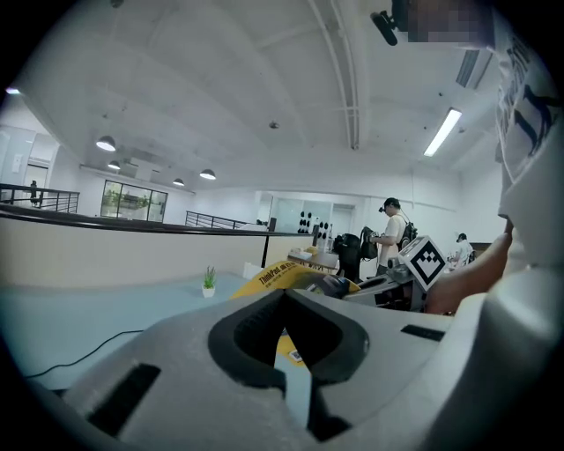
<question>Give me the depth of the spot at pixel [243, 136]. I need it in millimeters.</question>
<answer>3583 millimeters.</answer>
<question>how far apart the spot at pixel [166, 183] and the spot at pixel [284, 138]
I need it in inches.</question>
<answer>Approximately 222.9 inches.</answer>
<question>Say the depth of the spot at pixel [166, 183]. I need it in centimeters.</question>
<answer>Around 496.6 centimeters.</answer>
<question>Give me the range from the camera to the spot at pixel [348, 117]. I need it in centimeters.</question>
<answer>I'd say 208.9 centimeters.</answer>
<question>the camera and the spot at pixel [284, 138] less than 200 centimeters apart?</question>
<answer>No</answer>
